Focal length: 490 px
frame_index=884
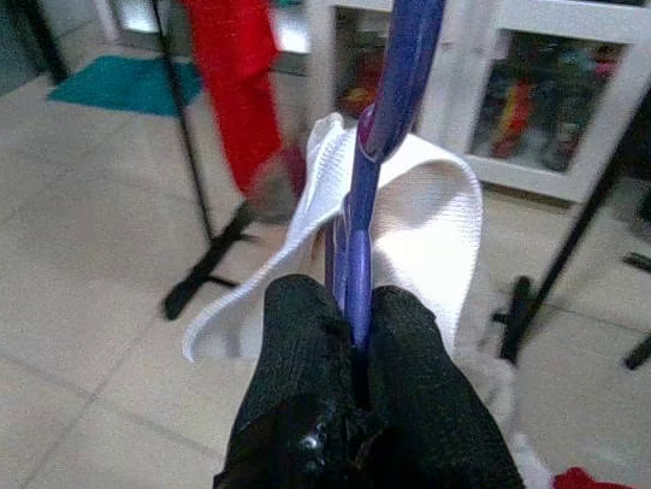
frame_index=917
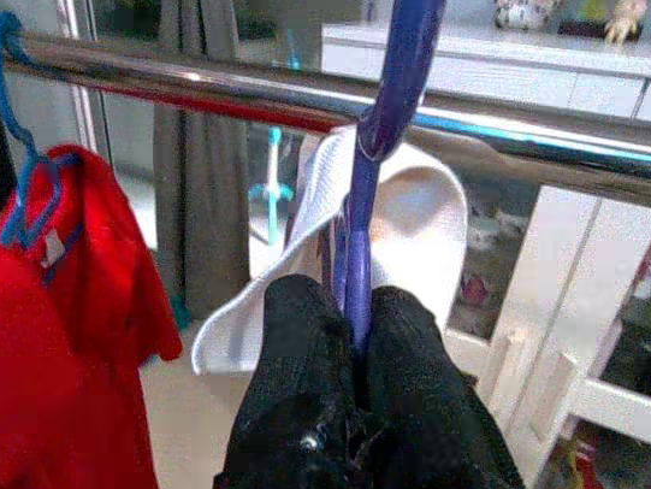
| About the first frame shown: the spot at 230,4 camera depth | 49.1 cm |
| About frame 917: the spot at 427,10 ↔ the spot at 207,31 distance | 136.7 cm |
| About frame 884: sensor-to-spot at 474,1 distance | 89.7 cm |
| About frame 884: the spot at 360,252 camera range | 9.0 cm |
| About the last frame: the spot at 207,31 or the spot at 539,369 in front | The spot at 539,369 |
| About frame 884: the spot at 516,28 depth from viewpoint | 90.2 cm |
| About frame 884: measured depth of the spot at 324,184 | 11.7 cm |
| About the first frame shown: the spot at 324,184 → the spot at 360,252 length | 3.2 cm |
